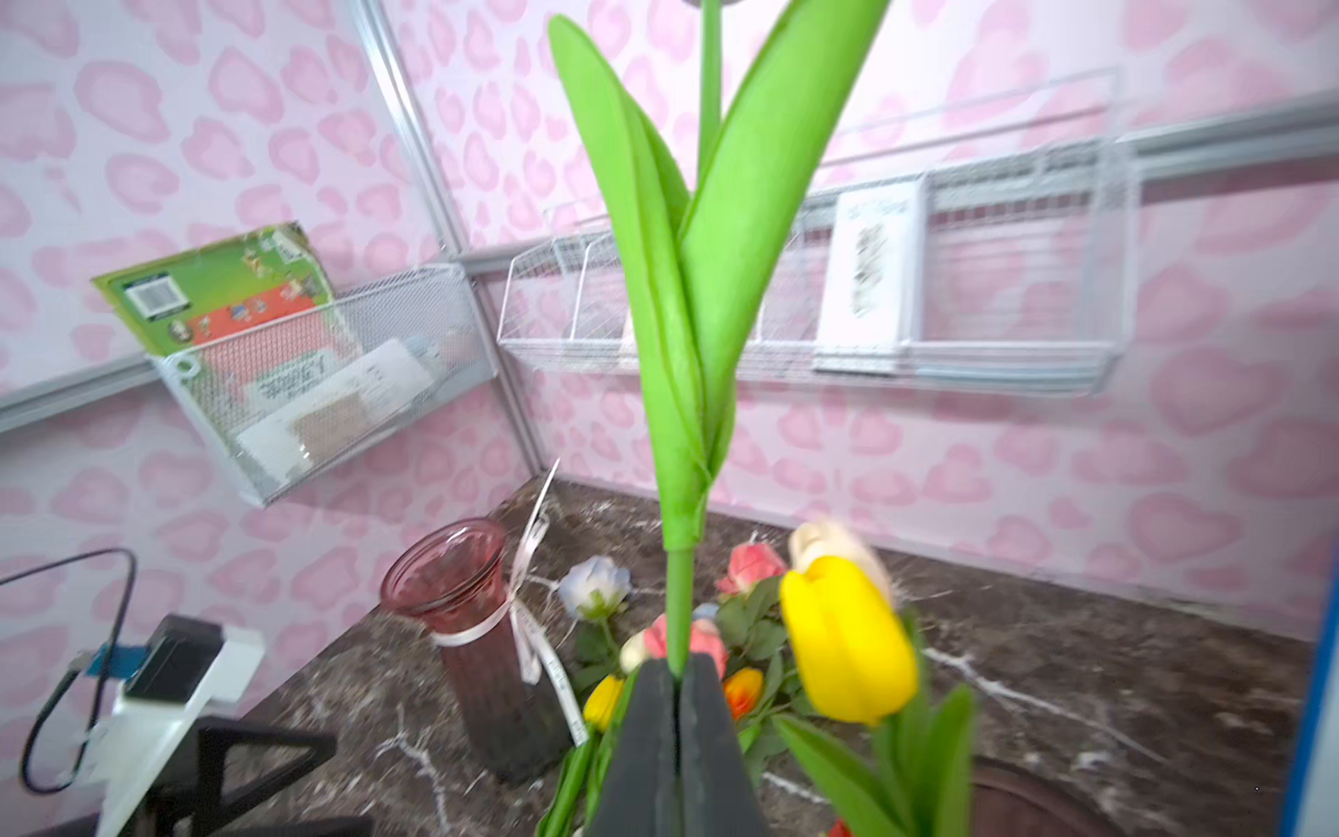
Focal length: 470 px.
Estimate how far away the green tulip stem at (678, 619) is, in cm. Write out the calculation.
Actual size ~ 2.4 cm
Endpoints: (678, 678), (680, 550)
Size in the image = sqrt((680 - 678)**2 + (678 - 550)**2) = 128 px
Depth = focal length * actual size / size in the image = 470 * 2.4 / 128 = 8.8 cm
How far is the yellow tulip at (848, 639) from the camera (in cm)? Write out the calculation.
Actual size ~ 3.2 cm
Endpoints: (797, 664), (897, 617)
Size in the image = sqrt((897 - 797)**2 + (664 - 617)**2) = 110 px
Depth = focal length * actual size / size in the image = 470 * 3.2 / 110 = 13.7 cm
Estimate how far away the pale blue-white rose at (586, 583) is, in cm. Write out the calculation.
Actual size ~ 7.0 cm
Endpoints: (569, 571), (618, 605)
Size in the image = sqrt((618 - 569)**2 + (605 - 571)**2) = 60 px
Depth = focal length * actual size / size in the image = 470 * 7.0 / 60 = 54.8 cm
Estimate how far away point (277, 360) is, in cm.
56.1
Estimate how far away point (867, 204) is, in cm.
38.7
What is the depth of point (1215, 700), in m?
0.366
